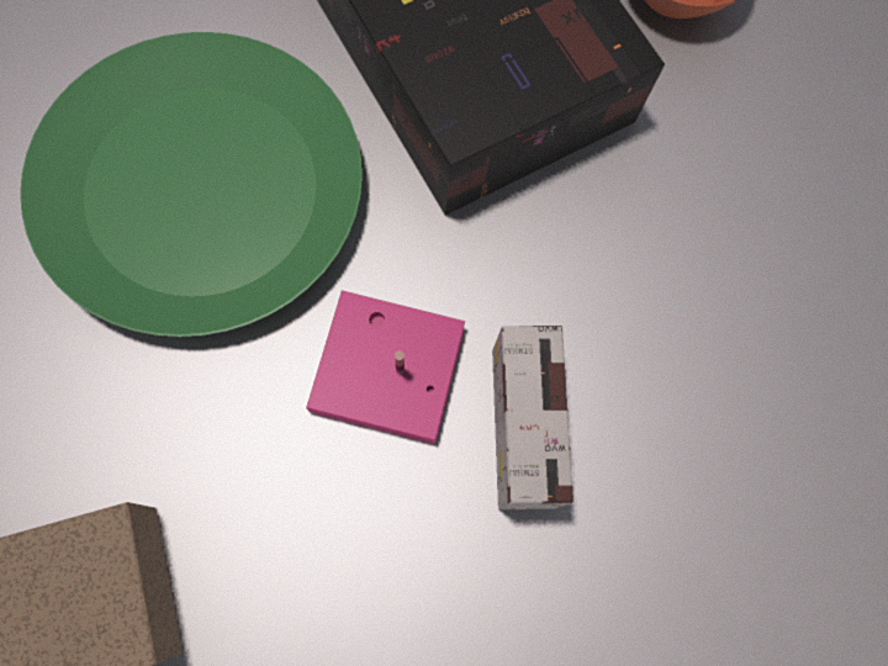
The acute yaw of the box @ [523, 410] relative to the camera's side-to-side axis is 89 deg.
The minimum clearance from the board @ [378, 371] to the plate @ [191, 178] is 0.014 m.
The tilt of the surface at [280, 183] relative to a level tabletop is 0 deg.
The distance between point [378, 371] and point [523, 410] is 0.082 m.
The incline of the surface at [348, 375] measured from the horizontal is 0 deg.
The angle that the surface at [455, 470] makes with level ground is 0 deg.
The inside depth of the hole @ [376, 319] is 0.006 m.
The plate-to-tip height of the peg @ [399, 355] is 0.030 m.
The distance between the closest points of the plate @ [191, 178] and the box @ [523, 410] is 0.095 m.
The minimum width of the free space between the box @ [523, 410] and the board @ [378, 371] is 0.018 m.
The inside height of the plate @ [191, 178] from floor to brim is 0.015 m.
